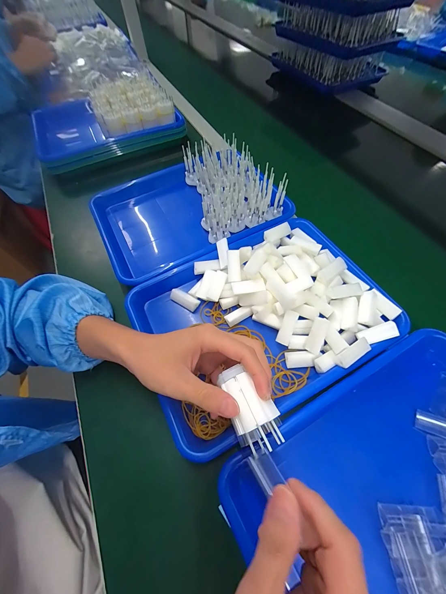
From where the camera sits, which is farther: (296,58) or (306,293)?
(296,58)

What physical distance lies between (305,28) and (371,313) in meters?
0.94

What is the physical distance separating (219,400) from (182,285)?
220 mm

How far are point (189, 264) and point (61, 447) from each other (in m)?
0.38

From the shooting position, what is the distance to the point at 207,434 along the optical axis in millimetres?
275

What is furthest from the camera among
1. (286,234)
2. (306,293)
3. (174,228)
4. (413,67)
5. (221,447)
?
(413,67)

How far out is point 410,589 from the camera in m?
0.20

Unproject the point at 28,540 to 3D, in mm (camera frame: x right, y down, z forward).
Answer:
(-228, 285, 283)

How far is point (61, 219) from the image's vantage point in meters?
0.57

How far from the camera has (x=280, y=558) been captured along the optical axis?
133 millimetres

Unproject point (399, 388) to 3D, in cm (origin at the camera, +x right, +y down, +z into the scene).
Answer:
(21.7, 11.2, 29.6)

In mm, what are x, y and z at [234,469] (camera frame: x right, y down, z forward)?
(11, 176, 248)

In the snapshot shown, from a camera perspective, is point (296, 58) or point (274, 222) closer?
point (274, 222)

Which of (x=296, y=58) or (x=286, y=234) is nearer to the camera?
(x=286, y=234)

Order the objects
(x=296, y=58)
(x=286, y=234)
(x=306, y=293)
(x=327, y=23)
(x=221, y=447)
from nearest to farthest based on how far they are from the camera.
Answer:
1. (x=221, y=447)
2. (x=306, y=293)
3. (x=286, y=234)
4. (x=327, y=23)
5. (x=296, y=58)

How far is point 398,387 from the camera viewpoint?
297 mm

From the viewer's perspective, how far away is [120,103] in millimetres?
557

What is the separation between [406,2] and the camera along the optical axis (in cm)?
62.5

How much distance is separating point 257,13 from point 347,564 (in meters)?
2.59

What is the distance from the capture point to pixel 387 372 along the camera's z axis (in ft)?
1.00

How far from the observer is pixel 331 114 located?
83.6 cm

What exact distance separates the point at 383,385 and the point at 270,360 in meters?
0.14

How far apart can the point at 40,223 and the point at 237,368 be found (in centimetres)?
162.6
